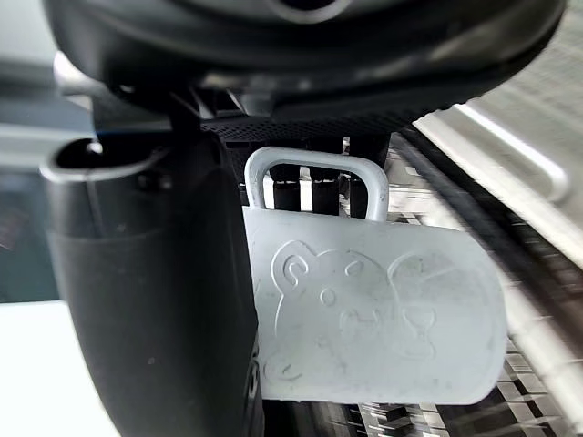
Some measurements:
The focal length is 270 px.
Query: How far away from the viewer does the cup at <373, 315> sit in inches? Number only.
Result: 3.6
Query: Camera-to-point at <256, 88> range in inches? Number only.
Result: 2.0
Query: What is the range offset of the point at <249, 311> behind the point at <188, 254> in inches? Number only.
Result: 0.9
